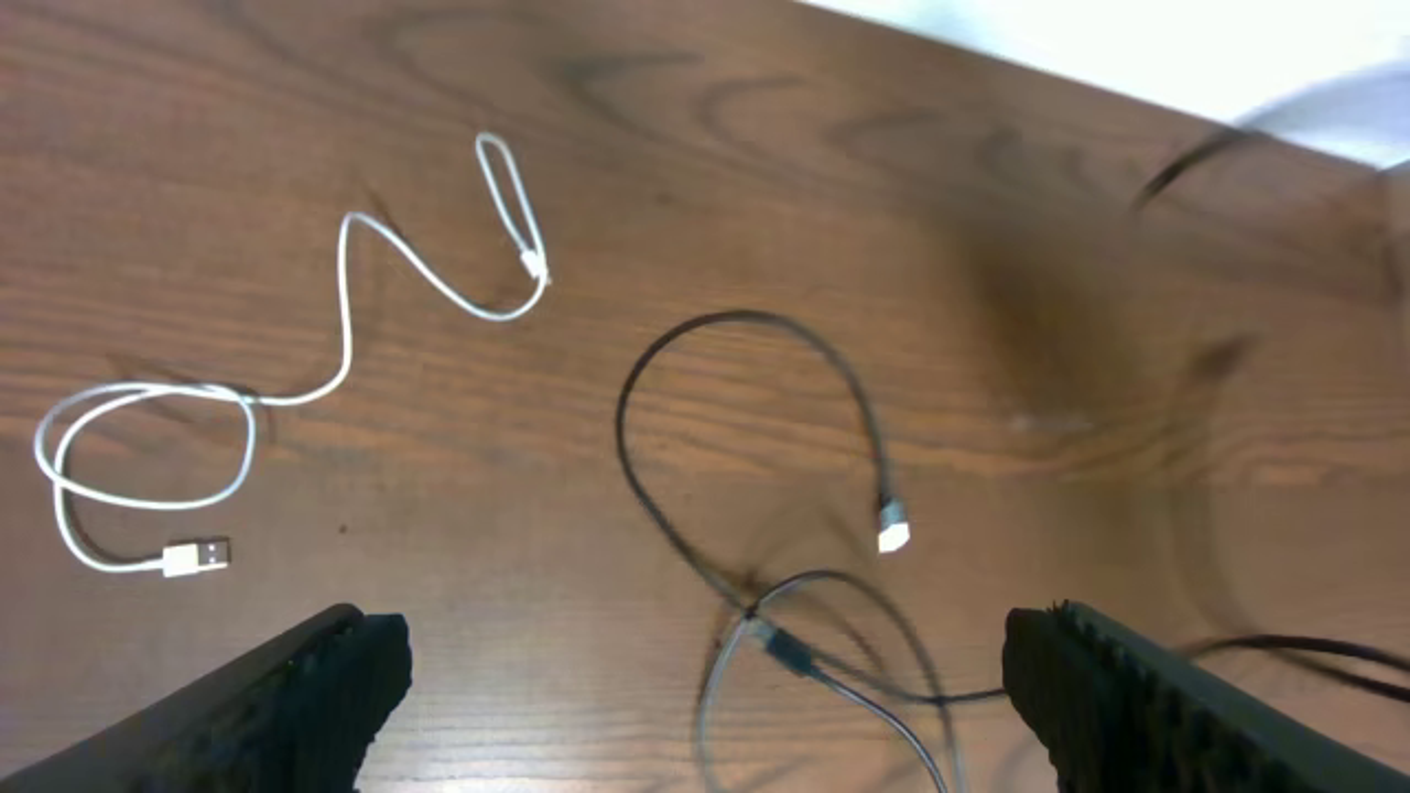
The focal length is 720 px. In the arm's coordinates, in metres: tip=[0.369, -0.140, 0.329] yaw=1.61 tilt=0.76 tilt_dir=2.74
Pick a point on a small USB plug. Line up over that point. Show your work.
Small USB plug: pixel (192, 558)
Going straight down, the gripper lands at: (481, 572)
Gap right in the picture ≈ -0.138 m
Gap up in the picture ≈ 0.005 m
Picture right, in the arm's axes = (cos(yaw), sin(yaw)) = (cos(1.61), sin(1.61)) = (-0.039, 0.999)
Picture up, in the arm's axes = (-sin(yaw), cos(yaw)) = (-0.999, -0.039)
Move = gap right · picture right + gap up · picture up = -0.138 · (-0.039, 0.999) + 0.005 · (-0.999, -0.039) = (0.000, -0.138) m
Target = tip + move = (0.369, -0.140) + (0.000, -0.138) = (0.369, -0.278) m
Distance to move = √(0.000² + (-0.138)²) = 0.138 m
Already lined up (within 0.02 m)? 0.138 ≥ 0.02, so no
